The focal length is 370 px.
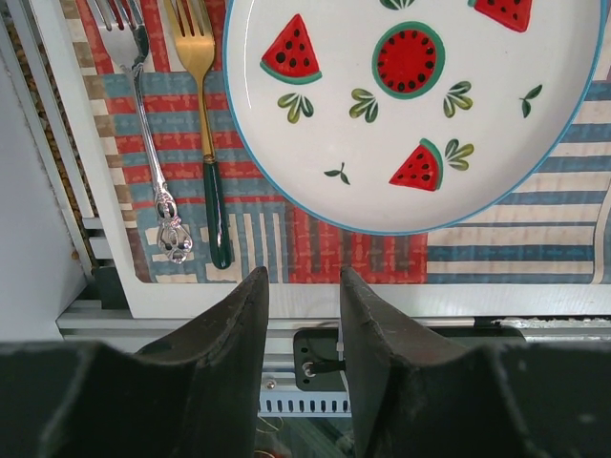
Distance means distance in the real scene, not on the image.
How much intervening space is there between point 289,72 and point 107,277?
245 mm

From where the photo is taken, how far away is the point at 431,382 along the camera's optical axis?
0.154 feet

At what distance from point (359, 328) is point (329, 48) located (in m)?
0.18

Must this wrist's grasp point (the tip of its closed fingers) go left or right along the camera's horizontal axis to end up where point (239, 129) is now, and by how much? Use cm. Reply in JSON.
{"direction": "left", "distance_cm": 3.9}

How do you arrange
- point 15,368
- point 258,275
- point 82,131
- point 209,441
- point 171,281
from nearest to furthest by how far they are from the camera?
point 15,368 < point 209,441 < point 258,275 < point 82,131 < point 171,281

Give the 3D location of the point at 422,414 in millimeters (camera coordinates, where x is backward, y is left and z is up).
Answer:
(-54, -17, -27)

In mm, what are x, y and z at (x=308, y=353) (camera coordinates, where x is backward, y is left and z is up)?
(-337, 0, -113)

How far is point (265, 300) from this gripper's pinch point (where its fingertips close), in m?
0.02

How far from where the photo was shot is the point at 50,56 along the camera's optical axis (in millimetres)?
229

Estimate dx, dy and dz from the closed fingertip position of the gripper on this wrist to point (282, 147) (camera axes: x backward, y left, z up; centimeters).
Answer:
(-9.1, 1.5, 7.2)

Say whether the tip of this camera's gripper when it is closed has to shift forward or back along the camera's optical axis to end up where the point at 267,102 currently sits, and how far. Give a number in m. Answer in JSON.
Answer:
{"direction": "forward", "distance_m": 0.078}

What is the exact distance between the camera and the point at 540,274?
27.8 centimetres

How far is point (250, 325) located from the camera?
100 millimetres

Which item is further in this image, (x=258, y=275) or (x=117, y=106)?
(x=117, y=106)

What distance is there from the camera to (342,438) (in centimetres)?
77.9

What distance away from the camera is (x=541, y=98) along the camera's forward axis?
0.22 m

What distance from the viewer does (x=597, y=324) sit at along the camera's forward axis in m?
0.32

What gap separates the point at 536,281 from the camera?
27.9 cm

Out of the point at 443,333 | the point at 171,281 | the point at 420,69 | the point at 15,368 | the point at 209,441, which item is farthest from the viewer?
the point at 443,333

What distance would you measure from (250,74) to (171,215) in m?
0.12

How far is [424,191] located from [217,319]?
196mm

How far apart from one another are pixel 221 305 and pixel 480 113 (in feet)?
0.67

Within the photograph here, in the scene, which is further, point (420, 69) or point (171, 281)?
point (171, 281)

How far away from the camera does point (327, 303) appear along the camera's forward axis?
12.37 inches

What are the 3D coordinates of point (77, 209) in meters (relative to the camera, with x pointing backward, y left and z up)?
(-0.338, 0.212, 0.019)

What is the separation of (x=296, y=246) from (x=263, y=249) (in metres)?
0.03

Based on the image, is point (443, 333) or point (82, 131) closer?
point (82, 131)
